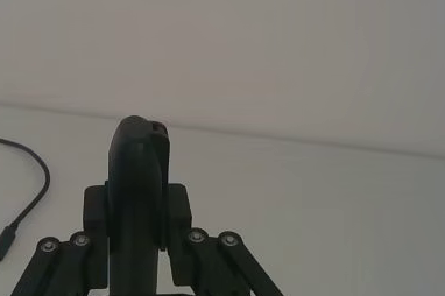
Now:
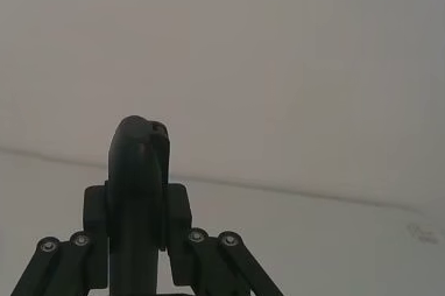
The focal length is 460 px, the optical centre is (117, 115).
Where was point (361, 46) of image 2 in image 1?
out of view
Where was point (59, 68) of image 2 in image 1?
[114, 24]
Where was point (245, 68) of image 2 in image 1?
[298, 16]
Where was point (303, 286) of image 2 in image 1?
[366, 225]
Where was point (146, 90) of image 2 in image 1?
[198, 43]
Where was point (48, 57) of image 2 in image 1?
[103, 13]
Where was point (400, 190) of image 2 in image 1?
out of view
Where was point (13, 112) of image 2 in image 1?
[69, 71]
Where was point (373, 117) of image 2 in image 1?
[436, 64]
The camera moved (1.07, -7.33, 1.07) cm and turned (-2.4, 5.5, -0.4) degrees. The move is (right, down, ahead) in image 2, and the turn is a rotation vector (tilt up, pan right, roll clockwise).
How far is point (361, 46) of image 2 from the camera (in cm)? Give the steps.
Same point in image 1: out of view, so can't triangulate
Depth by eye ≈ 45.0 cm
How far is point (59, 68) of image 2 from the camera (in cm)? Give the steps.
Same point in image 1: (114, 24)
Lens distortion: small
Without the rotation = (114, 24) rotated by (2.4, -5.5, 0.4) degrees = (70, 3)
Shift in y = 3 - 68 = -65 px
Pixels from centre = 3 - 115 = -112 px
Depth = (focal length · move down - pixels from centre · move ahead) / shift = (460 · (-7.33) - (-112) · 1.07) / (-65) = (-3371.8 - (-119.84)) / (-65) = -3251.96 / (-65) = 50.0 cm
